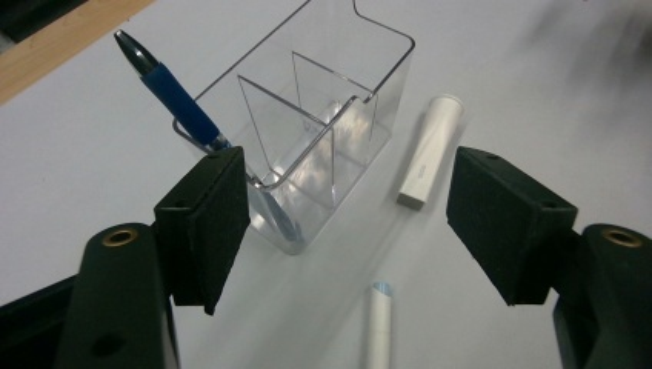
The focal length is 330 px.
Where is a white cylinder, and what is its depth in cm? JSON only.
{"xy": [446, 109], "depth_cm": 24.3}
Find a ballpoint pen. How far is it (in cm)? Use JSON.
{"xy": [157, 77], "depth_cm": 12.9}
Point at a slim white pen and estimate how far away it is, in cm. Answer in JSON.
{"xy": [379, 334], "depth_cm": 18.7}
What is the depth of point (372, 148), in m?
0.232
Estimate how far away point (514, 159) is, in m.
0.250
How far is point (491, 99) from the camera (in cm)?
27.8
